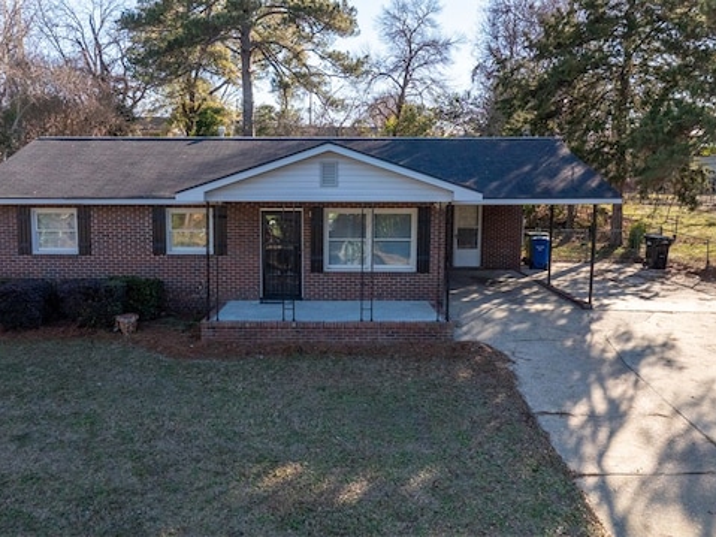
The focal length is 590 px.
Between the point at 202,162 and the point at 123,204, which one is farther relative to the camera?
the point at 202,162

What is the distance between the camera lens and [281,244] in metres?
11.8

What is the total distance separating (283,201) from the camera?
33.1 feet

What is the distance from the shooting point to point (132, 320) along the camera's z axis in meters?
10.3

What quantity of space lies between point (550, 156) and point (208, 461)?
38.8 ft

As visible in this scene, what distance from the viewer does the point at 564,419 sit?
7.17 meters

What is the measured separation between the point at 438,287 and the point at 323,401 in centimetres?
507

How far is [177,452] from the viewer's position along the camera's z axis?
5997mm

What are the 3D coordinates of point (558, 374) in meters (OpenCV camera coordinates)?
(2.84, 1.51, 8.66)

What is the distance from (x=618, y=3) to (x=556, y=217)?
31.4ft

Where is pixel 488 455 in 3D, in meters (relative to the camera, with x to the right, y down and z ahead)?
(1.32, 1.91, 6.17)

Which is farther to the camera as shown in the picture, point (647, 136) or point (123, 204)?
point (647, 136)

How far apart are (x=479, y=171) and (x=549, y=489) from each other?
933 cm

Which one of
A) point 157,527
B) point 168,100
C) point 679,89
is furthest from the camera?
point 168,100

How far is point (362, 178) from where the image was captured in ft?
33.6

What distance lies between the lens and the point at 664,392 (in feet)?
26.6

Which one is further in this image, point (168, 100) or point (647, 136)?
point (168, 100)

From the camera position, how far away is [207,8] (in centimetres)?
2379

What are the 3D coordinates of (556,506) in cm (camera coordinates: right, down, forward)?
(171, 206, 526)

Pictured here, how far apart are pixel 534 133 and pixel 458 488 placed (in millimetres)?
16922

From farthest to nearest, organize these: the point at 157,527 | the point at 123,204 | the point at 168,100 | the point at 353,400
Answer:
the point at 168,100, the point at 123,204, the point at 353,400, the point at 157,527

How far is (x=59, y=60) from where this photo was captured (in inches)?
1023

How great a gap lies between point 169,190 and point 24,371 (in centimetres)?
454
